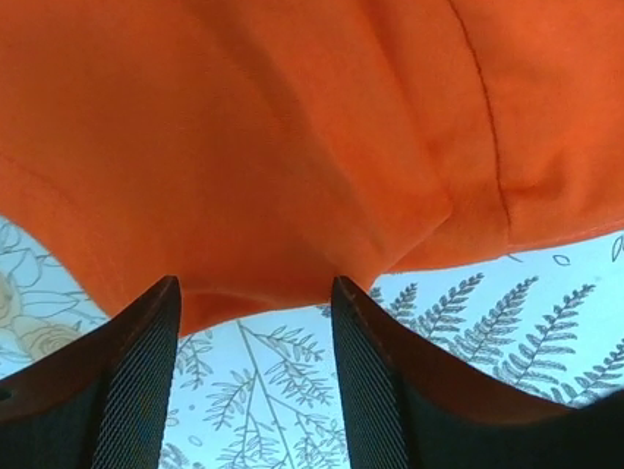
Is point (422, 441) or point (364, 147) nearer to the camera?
point (422, 441)

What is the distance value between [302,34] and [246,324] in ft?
0.345

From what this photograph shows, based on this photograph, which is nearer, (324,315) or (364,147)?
(364,147)

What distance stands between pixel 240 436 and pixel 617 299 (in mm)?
151

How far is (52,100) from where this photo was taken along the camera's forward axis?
0.136 m

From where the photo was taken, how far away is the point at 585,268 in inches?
7.51

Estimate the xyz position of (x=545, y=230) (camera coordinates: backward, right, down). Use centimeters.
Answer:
(-16.5, 6.4, -0.1)

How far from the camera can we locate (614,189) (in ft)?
0.521

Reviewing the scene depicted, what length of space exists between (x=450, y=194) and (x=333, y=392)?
0.102 meters

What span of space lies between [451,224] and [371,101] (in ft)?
0.147

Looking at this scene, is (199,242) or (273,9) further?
(199,242)

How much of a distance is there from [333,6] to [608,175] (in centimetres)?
8.6

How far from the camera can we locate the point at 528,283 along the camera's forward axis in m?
0.194

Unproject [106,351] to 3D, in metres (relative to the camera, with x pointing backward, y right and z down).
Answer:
(-0.090, -0.033, 0.019)

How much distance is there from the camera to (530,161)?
156 millimetres

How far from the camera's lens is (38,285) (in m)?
0.182

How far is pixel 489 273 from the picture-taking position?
7.47 inches

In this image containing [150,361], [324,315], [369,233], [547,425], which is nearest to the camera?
[547,425]

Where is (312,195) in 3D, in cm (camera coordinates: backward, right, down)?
(-15.3, 0.0, -1.0)

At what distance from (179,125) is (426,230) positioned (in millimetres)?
73

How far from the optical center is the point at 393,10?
5.16 inches

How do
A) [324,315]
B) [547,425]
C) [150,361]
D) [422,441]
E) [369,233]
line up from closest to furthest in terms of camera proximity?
[547,425] < [422,441] < [150,361] < [369,233] < [324,315]

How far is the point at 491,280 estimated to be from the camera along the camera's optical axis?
0.192 meters
